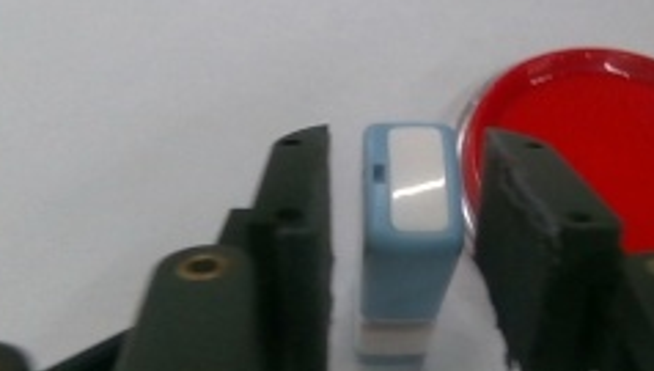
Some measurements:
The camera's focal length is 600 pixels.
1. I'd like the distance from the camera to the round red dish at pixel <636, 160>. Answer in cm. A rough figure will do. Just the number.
14
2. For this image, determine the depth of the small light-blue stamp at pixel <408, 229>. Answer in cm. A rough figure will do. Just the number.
9
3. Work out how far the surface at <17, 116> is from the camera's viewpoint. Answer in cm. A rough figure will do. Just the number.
17
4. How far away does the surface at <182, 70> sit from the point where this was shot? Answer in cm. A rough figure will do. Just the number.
18
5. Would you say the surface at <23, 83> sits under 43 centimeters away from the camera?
yep
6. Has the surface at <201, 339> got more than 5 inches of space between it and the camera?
nope
